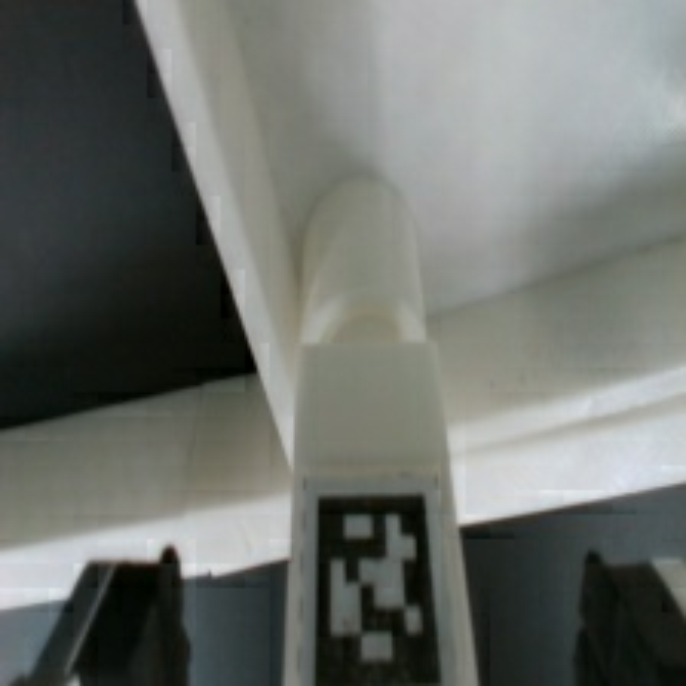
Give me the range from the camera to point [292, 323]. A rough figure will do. 0.13 meters
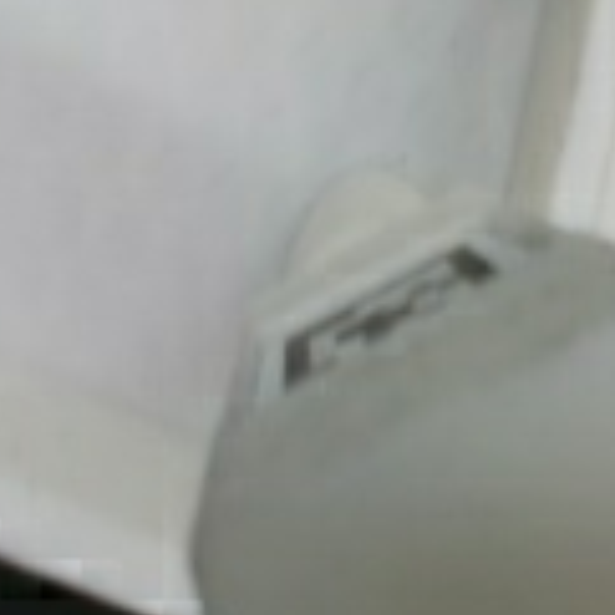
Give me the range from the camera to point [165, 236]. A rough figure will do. 0.14 meters
